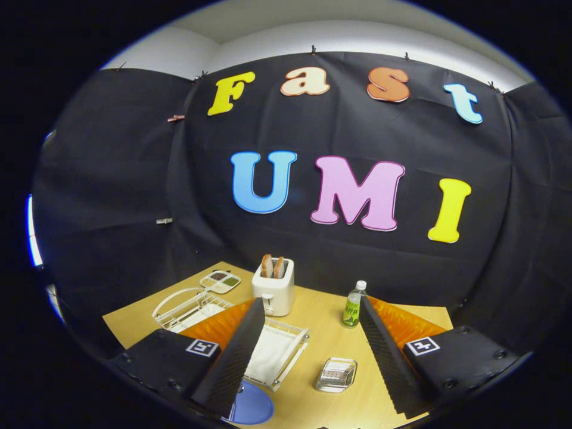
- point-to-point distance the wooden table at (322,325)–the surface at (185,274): 92.2 cm
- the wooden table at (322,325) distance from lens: 53.0 cm
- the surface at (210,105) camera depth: 87.1 cm
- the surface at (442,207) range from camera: 57.0 cm
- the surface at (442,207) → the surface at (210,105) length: 126.2 cm
